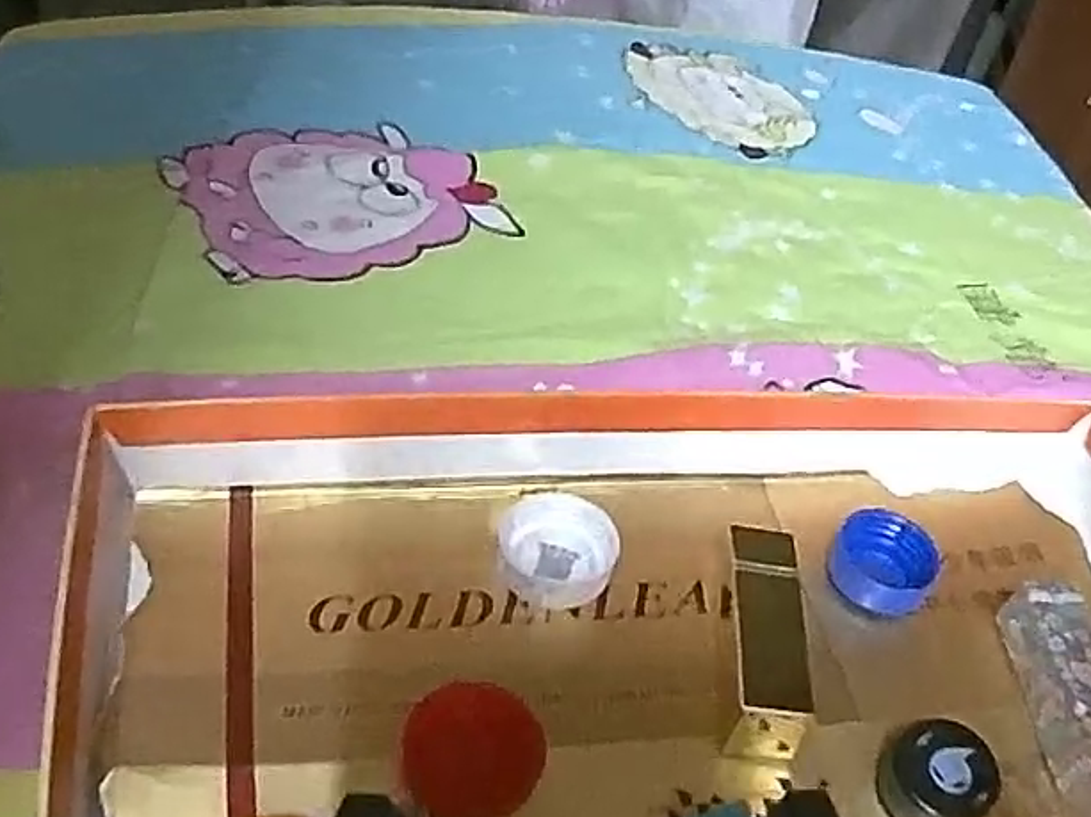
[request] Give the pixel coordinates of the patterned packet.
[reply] (1079, 711)
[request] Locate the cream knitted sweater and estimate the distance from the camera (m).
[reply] No cream knitted sweater visible.
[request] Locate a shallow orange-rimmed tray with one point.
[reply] (611, 424)
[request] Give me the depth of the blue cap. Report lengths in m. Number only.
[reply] 0.290
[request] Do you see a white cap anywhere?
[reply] Yes.
